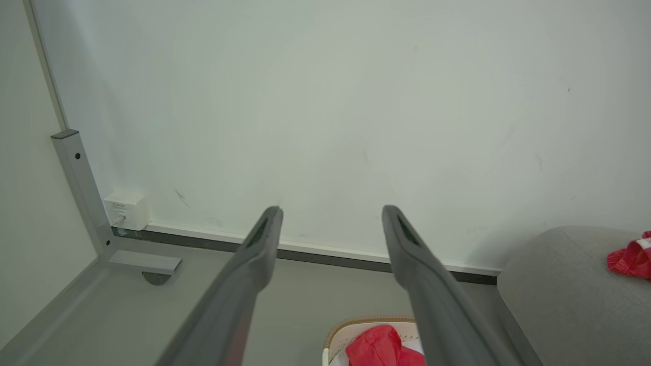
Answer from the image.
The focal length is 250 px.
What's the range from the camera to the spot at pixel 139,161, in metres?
0.628 m.
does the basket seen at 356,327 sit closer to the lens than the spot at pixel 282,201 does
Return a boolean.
true
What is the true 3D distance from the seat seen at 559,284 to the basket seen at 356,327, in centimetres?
I'd say 43.2 cm.
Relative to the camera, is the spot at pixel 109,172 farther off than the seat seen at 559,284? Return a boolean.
true
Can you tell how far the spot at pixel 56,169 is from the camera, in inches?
I'd say 17.5 in.
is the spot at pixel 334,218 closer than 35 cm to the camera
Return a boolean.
false
